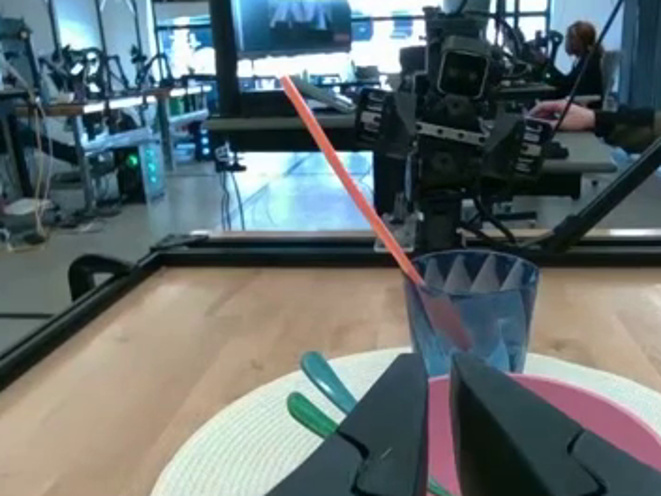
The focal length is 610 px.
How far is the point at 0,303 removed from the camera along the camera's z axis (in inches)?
128.85

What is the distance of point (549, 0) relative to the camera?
4419 millimetres

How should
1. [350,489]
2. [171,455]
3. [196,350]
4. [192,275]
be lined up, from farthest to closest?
[192,275] > [196,350] > [171,455] > [350,489]

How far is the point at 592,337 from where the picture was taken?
0.538 m

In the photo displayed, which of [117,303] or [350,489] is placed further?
[117,303]

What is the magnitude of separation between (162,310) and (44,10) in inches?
214.60

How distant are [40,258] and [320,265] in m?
3.726

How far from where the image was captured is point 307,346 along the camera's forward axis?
558 mm

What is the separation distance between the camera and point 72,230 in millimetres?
4666

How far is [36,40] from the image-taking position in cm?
522.5

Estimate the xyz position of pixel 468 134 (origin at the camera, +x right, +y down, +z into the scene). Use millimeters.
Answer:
(129, -105, 560)

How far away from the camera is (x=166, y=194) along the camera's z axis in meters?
5.465

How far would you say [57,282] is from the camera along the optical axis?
355.5cm

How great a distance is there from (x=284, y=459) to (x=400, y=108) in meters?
0.325

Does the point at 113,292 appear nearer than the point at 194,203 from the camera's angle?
Yes

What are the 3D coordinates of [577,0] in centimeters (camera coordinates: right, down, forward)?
(184.1, -183.6, 444.0)

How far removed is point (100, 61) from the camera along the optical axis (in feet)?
16.799

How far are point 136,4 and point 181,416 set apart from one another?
576.5cm

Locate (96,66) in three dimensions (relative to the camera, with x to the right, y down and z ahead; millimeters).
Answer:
(-1962, -1526, 5330)

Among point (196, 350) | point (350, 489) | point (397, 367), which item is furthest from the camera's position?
point (196, 350)

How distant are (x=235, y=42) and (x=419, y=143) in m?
0.717

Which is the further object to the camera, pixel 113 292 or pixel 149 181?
pixel 149 181

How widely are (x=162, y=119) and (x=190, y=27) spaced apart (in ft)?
2.721
